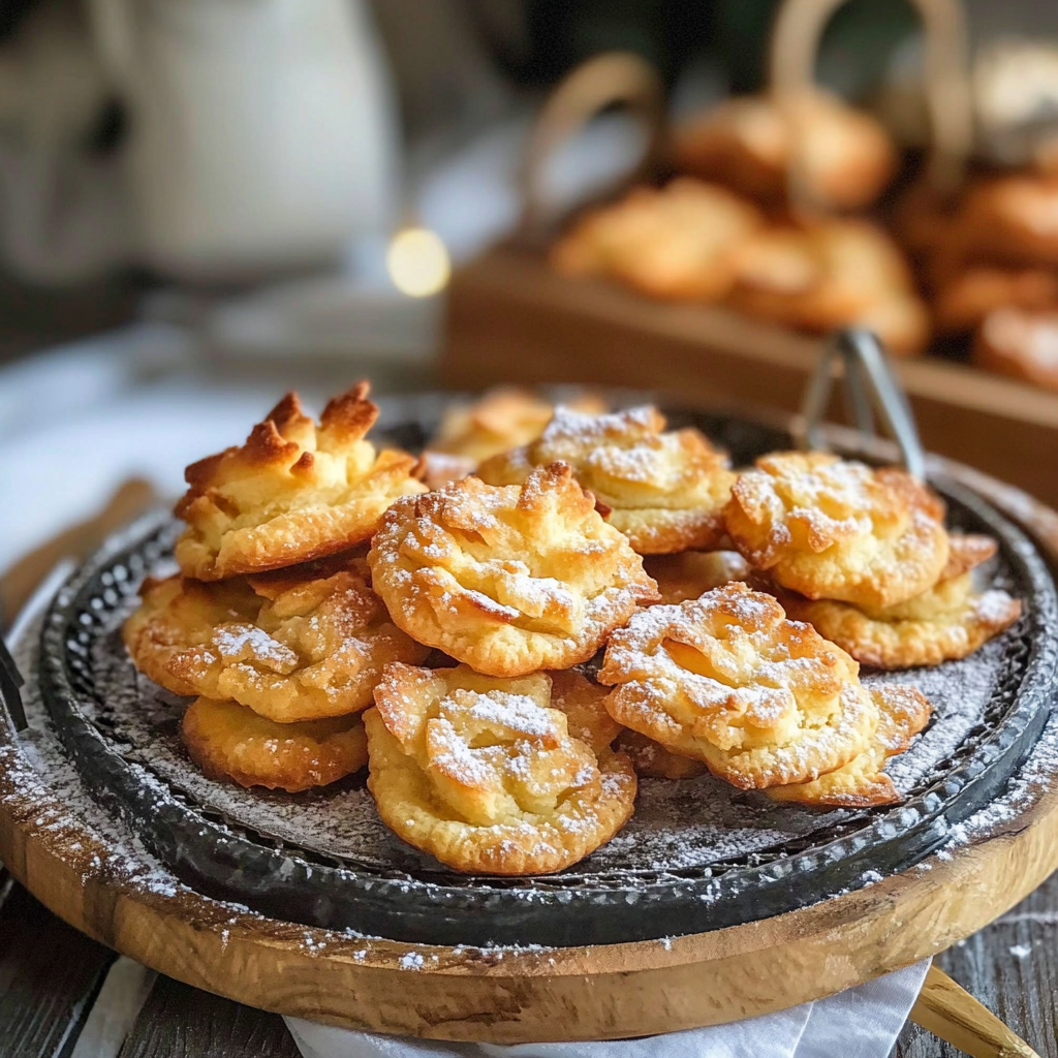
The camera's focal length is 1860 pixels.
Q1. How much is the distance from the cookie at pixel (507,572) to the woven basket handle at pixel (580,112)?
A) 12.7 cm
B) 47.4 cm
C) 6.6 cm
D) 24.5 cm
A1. B) 47.4 cm

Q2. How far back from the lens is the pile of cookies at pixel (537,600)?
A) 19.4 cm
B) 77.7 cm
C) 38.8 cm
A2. C) 38.8 cm

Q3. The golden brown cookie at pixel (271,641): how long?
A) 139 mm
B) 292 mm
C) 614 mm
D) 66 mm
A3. D) 66 mm

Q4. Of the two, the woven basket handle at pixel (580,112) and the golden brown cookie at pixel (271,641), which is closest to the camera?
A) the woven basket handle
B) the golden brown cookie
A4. B) the golden brown cookie

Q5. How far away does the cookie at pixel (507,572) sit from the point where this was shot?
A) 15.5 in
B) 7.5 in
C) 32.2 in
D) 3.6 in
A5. A) 15.5 in

